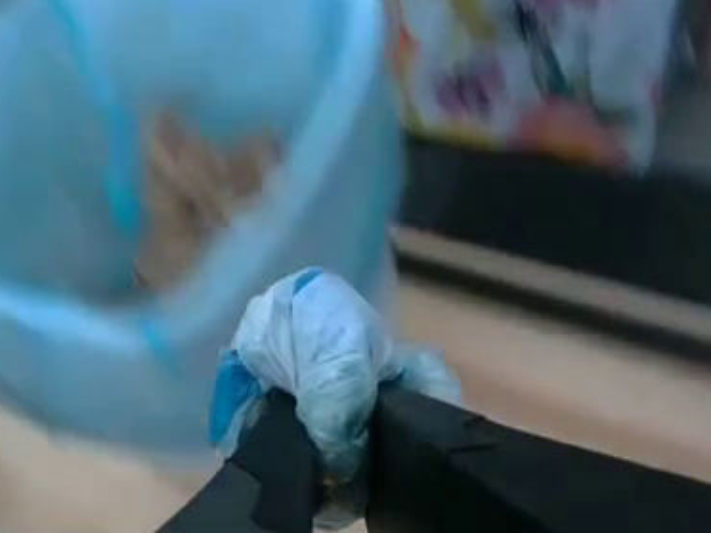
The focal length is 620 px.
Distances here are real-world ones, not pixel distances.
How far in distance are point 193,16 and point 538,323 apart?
31.6 centimetres

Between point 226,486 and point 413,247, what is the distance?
0.46 metres

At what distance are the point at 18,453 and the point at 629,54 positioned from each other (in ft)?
3.67

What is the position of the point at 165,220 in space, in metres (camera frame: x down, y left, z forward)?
(-0.026, 0.106, 0.336)

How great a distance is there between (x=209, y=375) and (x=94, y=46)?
0.723 ft

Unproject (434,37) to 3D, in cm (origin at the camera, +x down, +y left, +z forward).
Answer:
(-46.4, -15.4, 131.6)

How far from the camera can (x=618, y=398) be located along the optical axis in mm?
426

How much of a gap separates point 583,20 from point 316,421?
1.22m

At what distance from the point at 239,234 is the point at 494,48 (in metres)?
1.21

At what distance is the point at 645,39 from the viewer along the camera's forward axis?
110.5 cm

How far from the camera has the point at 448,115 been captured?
145.9 centimetres

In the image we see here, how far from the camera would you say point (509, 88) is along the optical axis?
133.0cm

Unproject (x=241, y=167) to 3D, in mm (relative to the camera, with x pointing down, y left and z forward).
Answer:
(-53, 61, 329)

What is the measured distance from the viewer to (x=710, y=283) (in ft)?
2.45

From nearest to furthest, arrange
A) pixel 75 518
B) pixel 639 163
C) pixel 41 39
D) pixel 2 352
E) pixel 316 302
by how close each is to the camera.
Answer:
pixel 316 302
pixel 2 352
pixel 41 39
pixel 75 518
pixel 639 163

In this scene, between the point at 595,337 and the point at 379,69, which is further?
the point at 595,337

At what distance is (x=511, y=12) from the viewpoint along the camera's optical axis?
1.20 meters

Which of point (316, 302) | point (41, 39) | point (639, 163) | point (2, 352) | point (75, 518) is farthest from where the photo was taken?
point (639, 163)

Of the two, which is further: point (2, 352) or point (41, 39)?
point (41, 39)

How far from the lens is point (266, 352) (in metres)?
0.10

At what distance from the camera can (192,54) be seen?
0.976 feet

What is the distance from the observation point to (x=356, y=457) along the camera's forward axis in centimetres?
7.8

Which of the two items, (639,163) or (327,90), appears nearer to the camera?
(327,90)
